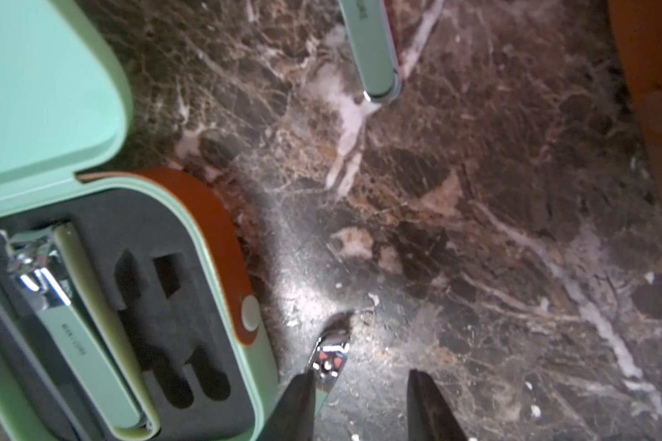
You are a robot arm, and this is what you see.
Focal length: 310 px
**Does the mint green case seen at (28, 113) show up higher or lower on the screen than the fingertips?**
higher

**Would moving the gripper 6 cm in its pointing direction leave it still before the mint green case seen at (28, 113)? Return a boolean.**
false

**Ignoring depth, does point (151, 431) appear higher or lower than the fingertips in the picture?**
lower

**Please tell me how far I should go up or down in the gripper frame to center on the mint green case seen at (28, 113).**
7.3 cm up

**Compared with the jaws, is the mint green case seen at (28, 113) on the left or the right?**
left

